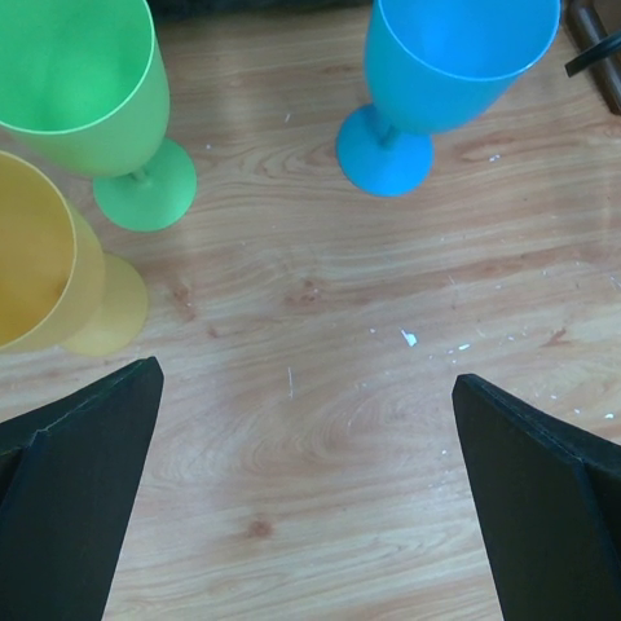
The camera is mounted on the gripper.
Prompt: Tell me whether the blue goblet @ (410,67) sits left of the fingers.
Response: no

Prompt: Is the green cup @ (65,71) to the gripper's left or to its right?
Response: left

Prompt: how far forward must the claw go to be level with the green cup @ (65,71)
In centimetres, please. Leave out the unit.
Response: 19.1

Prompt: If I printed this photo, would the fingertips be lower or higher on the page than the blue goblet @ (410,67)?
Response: lower

